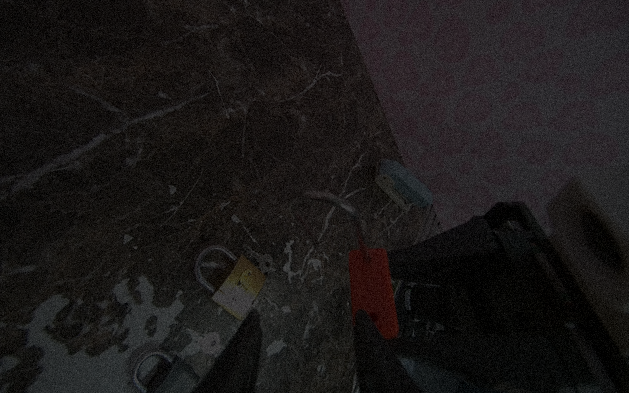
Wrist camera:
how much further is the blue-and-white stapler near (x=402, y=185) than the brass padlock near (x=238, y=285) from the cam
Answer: Relative to the brass padlock near (x=238, y=285), the blue-and-white stapler near (x=402, y=185) is further back by 23.5 cm.
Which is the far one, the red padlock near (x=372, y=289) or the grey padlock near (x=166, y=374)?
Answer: Of the pair the red padlock near (x=372, y=289) and the grey padlock near (x=166, y=374), the one farther out is the grey padlock.
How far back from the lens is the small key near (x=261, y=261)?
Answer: Seen from the camera, the small key near (x=261, y=261) lies at a depth of 25.8 cm.
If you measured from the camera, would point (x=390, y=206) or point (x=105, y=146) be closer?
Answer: Comparing point (x=390, y=206) and point (x=105, y=146), the smaller distance from the camera belongs to point (x=105, y=146).
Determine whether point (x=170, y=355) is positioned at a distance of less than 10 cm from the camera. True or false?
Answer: False
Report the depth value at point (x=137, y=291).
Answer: The distance between the lens and point (x=137, y=291) is 18.1 cm.
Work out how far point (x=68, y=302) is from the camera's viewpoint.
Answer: The z-distance from the camera to point (x=68, y=302) is 15.6 cm.
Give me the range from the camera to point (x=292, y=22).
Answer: Point (x=292, y=22) appears at a camera distance of 37.5 cm.
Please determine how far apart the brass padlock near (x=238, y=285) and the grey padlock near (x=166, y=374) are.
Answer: Between the brass padlock near (x=238, y=285) and the grey padlock near (x=166, y=374), the distance is 8.0 cm.
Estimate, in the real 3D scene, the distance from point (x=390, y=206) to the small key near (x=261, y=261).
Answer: The real-world distance between point (x=390, y=206) and the small key near (x=261, y=261) is approximately 34.3 cm.
